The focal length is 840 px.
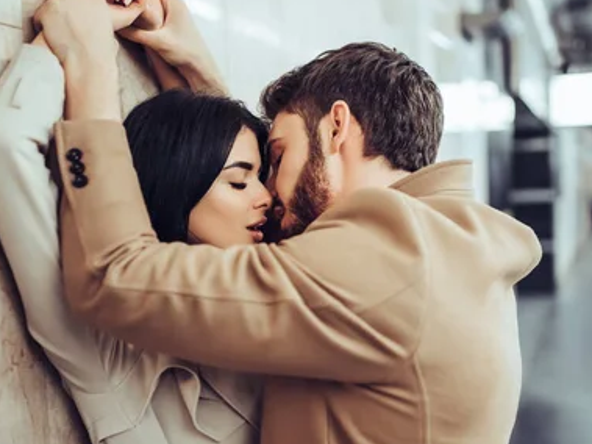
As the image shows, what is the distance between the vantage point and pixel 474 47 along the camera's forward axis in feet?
18.8

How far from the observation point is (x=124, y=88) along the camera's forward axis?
1569mm

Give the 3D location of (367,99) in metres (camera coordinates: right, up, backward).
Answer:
(0.13, 0.22, -1.54)

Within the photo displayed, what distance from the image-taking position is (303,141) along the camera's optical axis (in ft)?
4.98

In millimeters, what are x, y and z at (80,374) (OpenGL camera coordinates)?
(-335, -237, -1299)

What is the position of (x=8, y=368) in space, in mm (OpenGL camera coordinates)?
(-424, -216, -1237)

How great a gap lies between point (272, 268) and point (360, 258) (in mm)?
121

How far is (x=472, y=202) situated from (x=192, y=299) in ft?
1.58

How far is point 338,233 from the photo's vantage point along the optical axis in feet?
3.86

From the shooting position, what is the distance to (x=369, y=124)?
1.52 m

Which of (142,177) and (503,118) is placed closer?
(142,177)

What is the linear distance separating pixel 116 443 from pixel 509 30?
4.98 meters

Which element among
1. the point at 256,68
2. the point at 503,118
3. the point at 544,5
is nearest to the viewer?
the point at 256,68

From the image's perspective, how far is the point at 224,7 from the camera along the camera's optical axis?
6.76 ft

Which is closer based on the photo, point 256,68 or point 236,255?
point 236,255

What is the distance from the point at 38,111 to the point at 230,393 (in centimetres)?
55

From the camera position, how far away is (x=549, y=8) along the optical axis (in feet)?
34.7

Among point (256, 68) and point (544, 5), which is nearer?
point (256, 68)

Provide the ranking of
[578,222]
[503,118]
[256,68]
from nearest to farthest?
[256,68]
[503,118]
[578,222]

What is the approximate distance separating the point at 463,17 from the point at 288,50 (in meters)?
3.06

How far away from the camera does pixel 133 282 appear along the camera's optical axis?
1.10 m

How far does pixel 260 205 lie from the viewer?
1.49 meters

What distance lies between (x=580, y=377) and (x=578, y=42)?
9279mm
